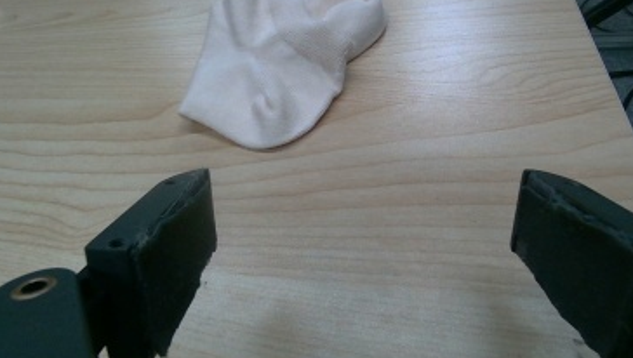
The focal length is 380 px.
Ranking the point at (119, 131) and the point at (593, 209) by depth, the farther comes out as the point at (119, 131).
Measured from the camera, the farther of the point at (494, 0) and the point at (162, 145) is the point at (494, 0).
The range from the camera to the point at (501, 42) is 18 cm.
distance from the point at (119, 131) to the point at (148, 237) is roughly 14 cm
